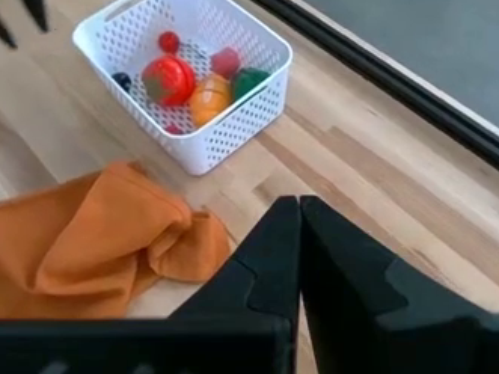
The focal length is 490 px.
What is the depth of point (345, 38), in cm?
56.3
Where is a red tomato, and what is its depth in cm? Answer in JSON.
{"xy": [168, 77], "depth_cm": 49.8}
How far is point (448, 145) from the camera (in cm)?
49.1
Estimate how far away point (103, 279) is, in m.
0.403
